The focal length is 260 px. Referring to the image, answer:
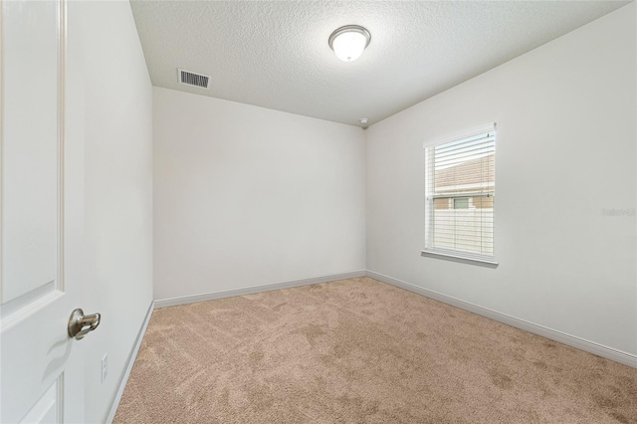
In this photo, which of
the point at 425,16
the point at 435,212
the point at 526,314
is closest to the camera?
the point at 425,16

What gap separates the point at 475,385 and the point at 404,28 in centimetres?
279

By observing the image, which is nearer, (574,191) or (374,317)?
(574,191)

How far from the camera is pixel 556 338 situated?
2.34m

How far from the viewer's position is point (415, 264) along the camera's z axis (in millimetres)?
3723

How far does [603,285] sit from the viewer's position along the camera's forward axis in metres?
2.09

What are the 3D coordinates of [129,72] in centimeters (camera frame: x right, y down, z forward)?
(-143, -106, 196)

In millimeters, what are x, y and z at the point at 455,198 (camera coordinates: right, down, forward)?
(1742, -171, 3291)

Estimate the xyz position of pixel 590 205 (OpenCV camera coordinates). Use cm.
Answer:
(227, -5, 216)

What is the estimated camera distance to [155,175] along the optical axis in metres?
3.16

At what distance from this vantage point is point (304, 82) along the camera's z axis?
3098 mm

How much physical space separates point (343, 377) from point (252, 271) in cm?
224

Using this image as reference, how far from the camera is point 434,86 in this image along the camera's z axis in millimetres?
3178

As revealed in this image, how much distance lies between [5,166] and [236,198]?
3.26 m

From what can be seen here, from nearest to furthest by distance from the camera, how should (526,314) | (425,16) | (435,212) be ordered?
1. (425,16)
2. (526,314)
3. (435,212)

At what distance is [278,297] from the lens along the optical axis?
3.57m

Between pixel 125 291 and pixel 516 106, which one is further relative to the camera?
pixel 516 106

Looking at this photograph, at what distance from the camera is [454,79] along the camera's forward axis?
9.89 feet

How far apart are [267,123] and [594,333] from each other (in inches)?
165

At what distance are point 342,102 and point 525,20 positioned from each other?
2.04m

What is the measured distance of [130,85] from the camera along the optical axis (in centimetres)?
199

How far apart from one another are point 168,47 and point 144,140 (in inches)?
36.1

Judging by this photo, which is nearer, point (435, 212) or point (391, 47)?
point (391, 47)
